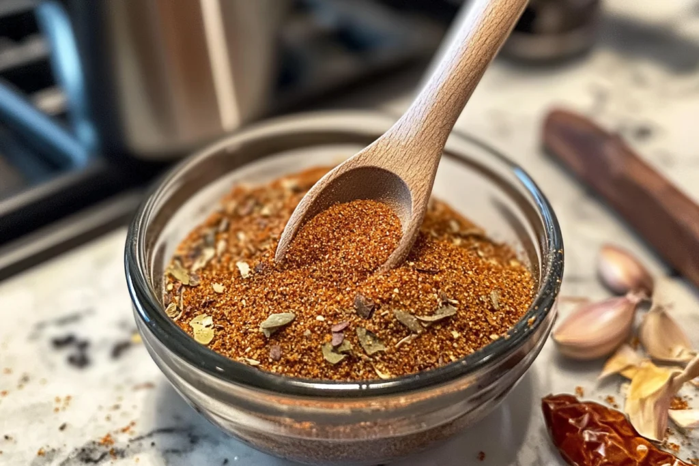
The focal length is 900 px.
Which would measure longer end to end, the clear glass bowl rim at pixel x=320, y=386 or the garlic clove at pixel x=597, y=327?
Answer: The clear glass bowl rim
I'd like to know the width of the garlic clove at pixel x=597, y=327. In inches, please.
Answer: 0.6 in
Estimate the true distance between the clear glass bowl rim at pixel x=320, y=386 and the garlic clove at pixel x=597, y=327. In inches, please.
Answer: 3.8 in
